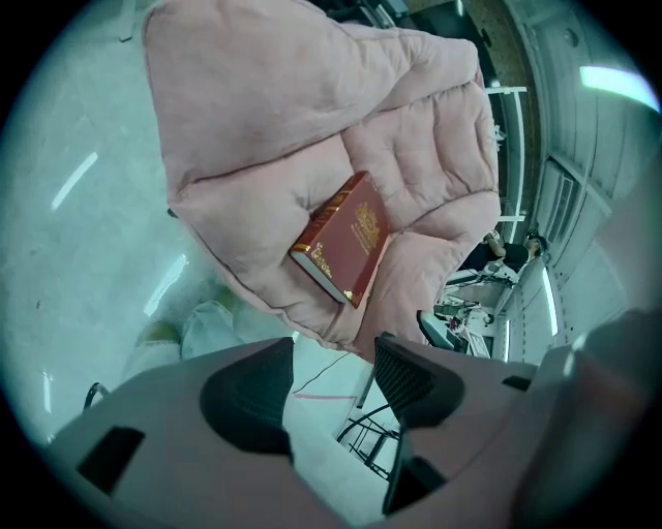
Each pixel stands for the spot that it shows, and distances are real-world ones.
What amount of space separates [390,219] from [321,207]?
26.5 centimetres

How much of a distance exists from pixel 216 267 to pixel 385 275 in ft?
1.233

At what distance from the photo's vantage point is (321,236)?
239mm

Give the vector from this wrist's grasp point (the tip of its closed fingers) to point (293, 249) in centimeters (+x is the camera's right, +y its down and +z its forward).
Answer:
(-7.1, -7.3, 12.8)

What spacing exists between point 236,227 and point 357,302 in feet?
0.815

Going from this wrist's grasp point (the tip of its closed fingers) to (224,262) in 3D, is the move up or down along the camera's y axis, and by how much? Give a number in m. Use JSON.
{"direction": "up", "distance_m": 0.053}

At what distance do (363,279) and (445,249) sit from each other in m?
0.308

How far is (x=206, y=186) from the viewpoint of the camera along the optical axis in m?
0.127

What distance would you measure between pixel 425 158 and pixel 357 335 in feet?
1.777

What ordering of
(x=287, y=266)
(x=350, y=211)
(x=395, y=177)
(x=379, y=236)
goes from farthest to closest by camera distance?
1. (x=395, y=177)
2. (x=379, y=236)
3. (x=350, y=211)
4. (x=287, y=266)

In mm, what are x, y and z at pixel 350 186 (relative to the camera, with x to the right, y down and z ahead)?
(35, -163, 315)

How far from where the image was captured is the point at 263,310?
0.772 feet

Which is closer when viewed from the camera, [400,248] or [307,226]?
[307,226]

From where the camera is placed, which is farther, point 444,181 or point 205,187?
point 444,181

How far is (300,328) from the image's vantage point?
0.959 feet

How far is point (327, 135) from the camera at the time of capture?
24.4 centimetres

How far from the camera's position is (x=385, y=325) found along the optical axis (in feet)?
1.101

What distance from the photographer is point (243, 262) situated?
185mm

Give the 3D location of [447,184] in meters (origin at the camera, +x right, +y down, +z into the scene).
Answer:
(0.373, -0.257, 0.416)

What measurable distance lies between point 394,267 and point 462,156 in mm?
416

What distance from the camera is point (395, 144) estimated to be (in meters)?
0.356

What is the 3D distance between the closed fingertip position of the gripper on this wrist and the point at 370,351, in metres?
0.280

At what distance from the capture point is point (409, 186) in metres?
0.439

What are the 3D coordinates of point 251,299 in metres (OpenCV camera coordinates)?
(-0.125, 0.056, 0.219)

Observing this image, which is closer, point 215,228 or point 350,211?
point 215,228

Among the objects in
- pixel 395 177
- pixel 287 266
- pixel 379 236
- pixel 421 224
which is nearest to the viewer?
pixel 287 266

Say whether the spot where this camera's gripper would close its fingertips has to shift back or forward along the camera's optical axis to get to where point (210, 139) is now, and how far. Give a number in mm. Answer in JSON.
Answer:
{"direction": "back", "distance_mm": 26}
